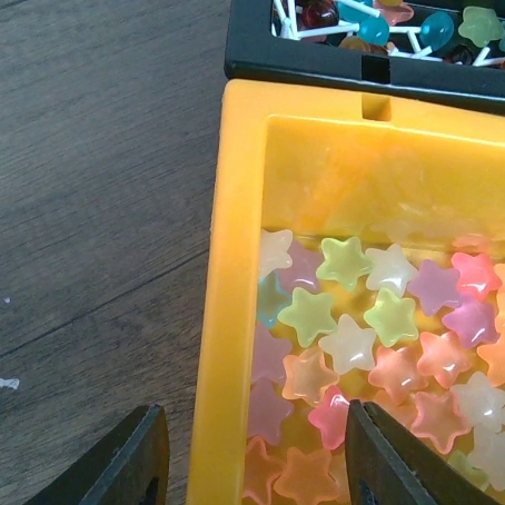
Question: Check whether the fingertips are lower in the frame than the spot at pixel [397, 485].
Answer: No.

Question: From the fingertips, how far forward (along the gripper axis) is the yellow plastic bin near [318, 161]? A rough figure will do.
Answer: Estimated 5 centimeters.

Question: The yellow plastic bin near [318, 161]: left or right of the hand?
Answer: Hmm, right.

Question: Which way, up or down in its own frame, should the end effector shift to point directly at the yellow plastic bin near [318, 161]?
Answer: Move up.

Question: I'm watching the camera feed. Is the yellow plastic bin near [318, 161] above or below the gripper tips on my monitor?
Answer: The yellow plastic bin near [318, 161] appears above the gripper tips in the photo.

